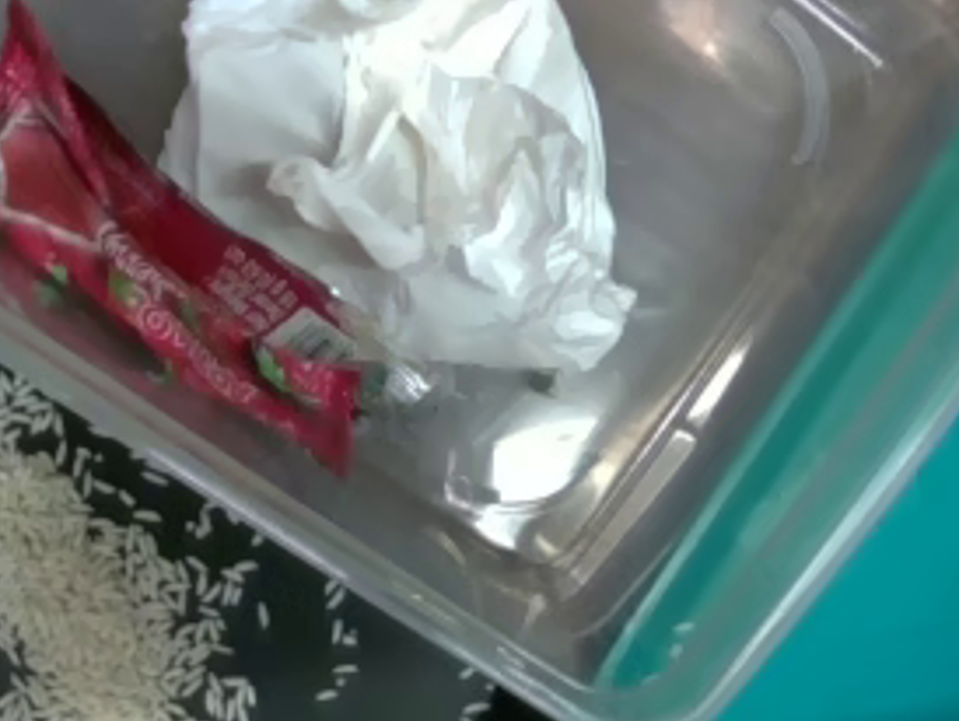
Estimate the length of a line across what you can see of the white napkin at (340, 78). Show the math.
Actual size ≈ 9.4 cm
Opposite edges: (188, 64), (596, 103)
Apparent size = √((596 − 188)² + (103 − 64)²) = 410 px
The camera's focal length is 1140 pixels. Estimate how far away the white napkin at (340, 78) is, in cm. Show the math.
Distance = focal length × actual size / apparent size = 1140 × 9.4 / 410 = 26.1 cm
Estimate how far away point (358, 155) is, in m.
0.26
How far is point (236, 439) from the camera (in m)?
0.23
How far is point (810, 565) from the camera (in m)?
0.20
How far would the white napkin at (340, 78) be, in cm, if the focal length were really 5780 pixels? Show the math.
Distance = focal length × actual size / apparent size = 5780 × 9.4 / 410 = 132.5 cm
